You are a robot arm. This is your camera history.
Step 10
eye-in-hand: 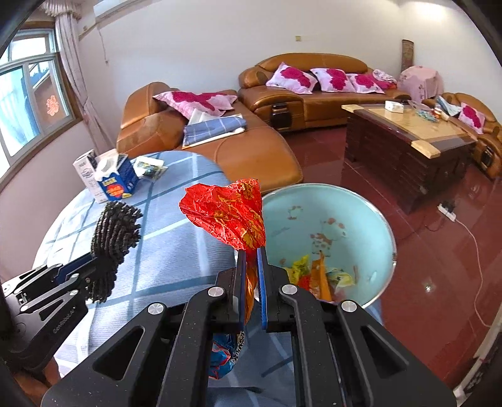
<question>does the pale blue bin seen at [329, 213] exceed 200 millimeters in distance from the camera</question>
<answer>yes</answer>
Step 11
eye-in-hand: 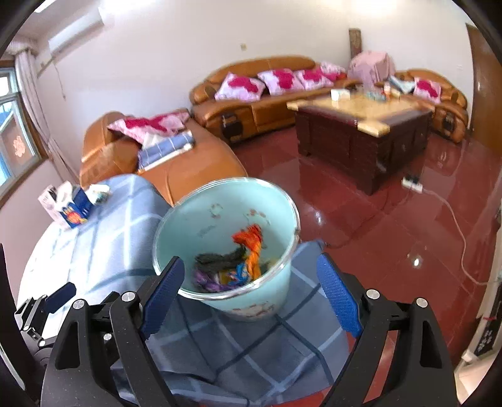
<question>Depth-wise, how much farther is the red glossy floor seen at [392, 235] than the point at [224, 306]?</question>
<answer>570 millimeters</answer>
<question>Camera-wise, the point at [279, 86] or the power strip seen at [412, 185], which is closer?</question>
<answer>the power strip seen at [412, 185]</answer>
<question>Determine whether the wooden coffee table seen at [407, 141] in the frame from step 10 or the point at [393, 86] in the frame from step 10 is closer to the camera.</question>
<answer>the wooden coffee table seen at [407, 141] in the frame from step 10</answer>
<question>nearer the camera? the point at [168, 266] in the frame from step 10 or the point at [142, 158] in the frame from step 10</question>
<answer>the point at [168, 266] in the frame from step 10</answer>
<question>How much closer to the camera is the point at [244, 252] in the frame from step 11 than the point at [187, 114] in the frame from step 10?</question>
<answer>827 millimeters</answer>
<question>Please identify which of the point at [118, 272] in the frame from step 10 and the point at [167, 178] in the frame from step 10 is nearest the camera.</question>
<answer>the point at [118, 272] in the frame from step 10</answer>
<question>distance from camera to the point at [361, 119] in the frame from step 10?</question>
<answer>1044 millimeters</answer>
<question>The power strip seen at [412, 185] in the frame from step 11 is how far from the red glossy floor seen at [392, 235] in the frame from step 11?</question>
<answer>488 millimeters</answer>
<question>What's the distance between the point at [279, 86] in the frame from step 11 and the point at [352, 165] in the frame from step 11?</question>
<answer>1471 millimeters</answer>
